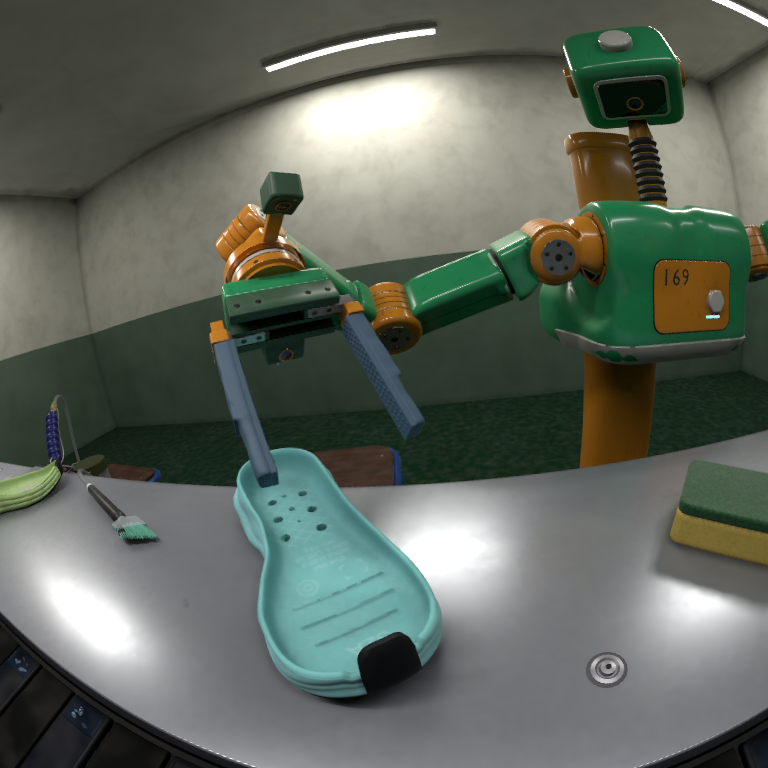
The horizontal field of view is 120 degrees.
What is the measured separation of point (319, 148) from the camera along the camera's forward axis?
2.318 meters

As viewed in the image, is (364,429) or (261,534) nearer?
(261,534)

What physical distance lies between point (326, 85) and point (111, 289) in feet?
9.211

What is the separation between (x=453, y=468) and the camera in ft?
5.880

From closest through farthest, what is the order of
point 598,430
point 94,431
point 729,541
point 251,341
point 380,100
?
point 729,541
point 251,341
point 598,430
point 380,100
point 94,431

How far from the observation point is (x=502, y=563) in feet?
0.656

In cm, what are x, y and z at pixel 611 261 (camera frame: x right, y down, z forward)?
(25.6, -13.8, 34.0)

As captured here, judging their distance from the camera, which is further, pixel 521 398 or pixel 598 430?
pixel 521 398

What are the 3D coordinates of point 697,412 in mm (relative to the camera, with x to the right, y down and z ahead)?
(2038, 185, 1757)

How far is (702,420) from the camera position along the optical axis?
5.405 feet

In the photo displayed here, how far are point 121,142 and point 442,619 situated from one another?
3734mm

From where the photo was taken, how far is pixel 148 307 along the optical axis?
2906mm

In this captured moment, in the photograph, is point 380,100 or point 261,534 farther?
point 380,100

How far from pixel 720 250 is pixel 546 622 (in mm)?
464

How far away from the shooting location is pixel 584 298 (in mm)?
441

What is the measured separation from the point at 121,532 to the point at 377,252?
8.198ft

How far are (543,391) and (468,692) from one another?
2738mm

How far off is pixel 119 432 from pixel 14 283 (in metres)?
1.942

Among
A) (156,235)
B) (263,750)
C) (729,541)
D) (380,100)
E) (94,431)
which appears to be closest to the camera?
(263,750)

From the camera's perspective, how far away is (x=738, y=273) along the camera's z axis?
298 millimetres

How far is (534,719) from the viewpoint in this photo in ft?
0.321

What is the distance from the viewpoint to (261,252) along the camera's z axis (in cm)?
25.5

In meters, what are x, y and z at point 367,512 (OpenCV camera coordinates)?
(-0.013, 0.102, 0.279)
